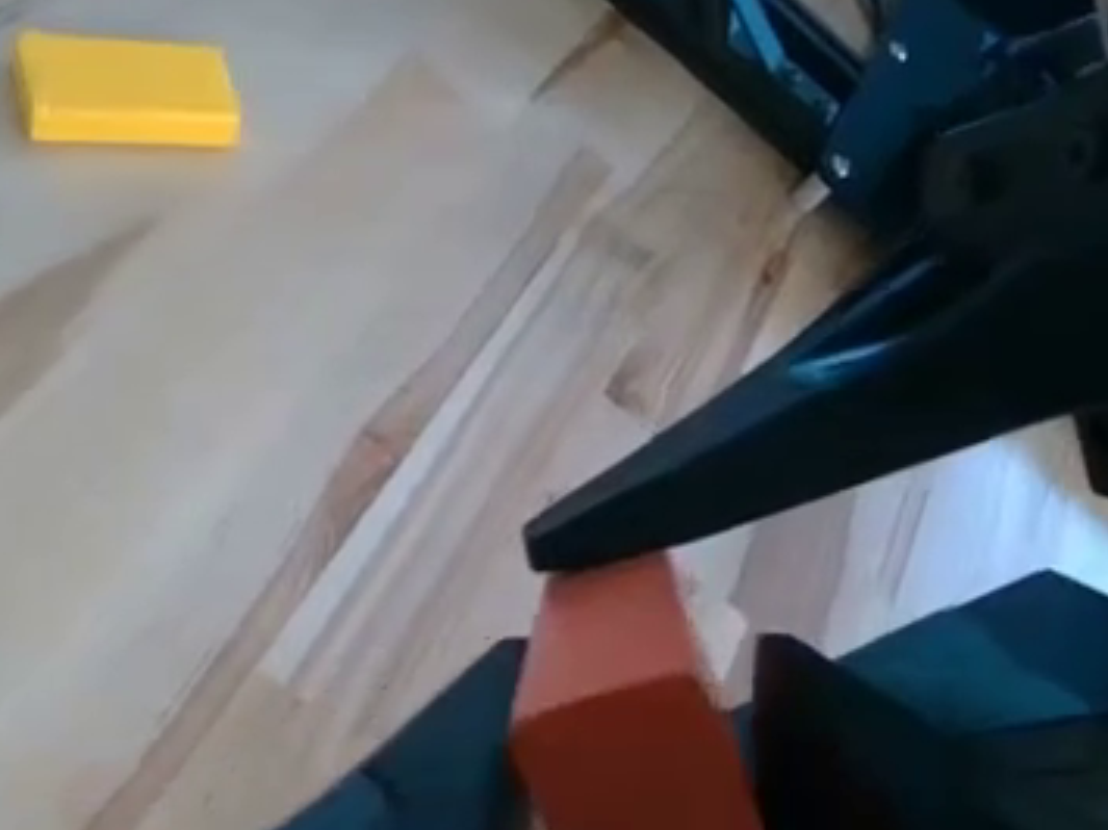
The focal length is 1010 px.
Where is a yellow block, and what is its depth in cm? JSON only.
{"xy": [113, 92], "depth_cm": 30.4}
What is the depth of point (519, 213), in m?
0.39
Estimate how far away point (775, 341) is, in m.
0.43
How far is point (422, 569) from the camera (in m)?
0.32
